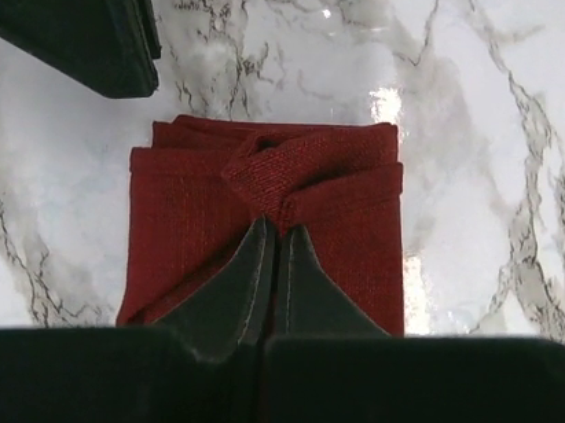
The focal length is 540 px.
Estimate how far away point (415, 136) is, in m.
0.214
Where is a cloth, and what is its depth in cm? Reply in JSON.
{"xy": [211, 176], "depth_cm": 18.2}
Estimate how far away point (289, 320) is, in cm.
8.1
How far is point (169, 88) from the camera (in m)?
0.204
